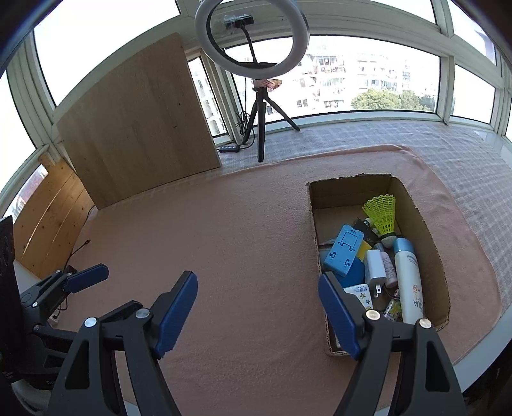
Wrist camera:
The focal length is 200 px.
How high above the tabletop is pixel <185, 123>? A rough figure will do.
Its height is 15 cm.
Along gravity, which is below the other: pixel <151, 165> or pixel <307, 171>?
It's pixel <307, 171>.
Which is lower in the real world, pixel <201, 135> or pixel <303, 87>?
Pixel <201, 135> is lower.
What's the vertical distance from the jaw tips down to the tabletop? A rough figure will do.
The drop is 16 cm.
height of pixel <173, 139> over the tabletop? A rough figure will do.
Its height is 12 cm.
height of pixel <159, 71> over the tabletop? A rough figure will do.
It's 32 cm up.
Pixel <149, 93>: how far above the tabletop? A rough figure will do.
It's 27 cm up.
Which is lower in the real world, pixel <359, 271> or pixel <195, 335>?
It's pixel <195, 335>.
